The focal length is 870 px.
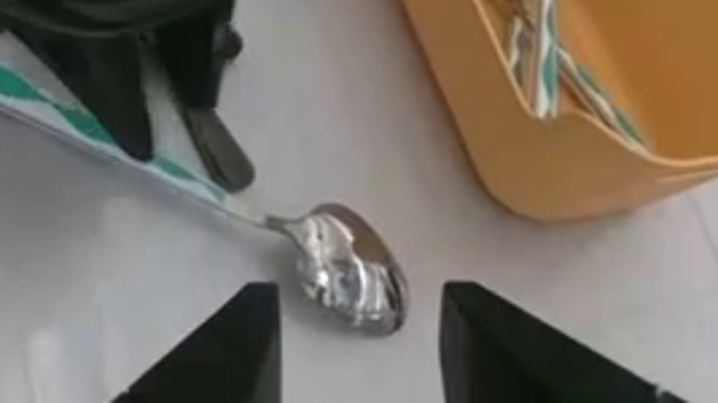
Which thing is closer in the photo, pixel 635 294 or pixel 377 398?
pixel 377 398

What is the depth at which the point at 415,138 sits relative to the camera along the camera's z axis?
37.7cm

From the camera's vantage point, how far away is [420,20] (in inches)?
15.63

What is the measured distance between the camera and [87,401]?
0.257 meters

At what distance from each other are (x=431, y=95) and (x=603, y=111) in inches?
3.84

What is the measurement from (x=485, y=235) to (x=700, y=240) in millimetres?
130

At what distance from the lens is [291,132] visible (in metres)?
0.345

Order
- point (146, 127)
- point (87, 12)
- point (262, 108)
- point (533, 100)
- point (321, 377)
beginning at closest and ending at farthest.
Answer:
point (87, 12)
point (146, 127)
point (321, 377)
point (262, 108)
point (533, 100)

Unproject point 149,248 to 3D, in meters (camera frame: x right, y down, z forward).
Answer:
(-0.072, 0.016, 0.291)

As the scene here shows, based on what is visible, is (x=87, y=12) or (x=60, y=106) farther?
(x=60, y=106)

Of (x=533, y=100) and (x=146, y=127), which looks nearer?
(x=146, y=127)

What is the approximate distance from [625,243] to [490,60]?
111mm

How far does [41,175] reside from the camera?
11.11 inches

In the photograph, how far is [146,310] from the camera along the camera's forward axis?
0.919ft

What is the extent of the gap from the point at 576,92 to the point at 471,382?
0.363 m

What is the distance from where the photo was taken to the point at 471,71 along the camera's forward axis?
0.375 meters

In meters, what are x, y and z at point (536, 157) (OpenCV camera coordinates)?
(0.069, -0.018, 0.354)

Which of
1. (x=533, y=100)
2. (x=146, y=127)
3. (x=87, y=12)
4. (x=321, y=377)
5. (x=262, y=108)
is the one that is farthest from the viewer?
(x=533, y=100)

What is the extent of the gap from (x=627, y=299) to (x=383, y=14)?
0.167 m

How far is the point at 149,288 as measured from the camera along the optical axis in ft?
0.932

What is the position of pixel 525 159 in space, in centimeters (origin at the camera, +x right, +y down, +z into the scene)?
(6.6, -1.7, 35.8)

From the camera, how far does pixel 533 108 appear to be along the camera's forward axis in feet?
1.267

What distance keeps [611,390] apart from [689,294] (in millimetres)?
361
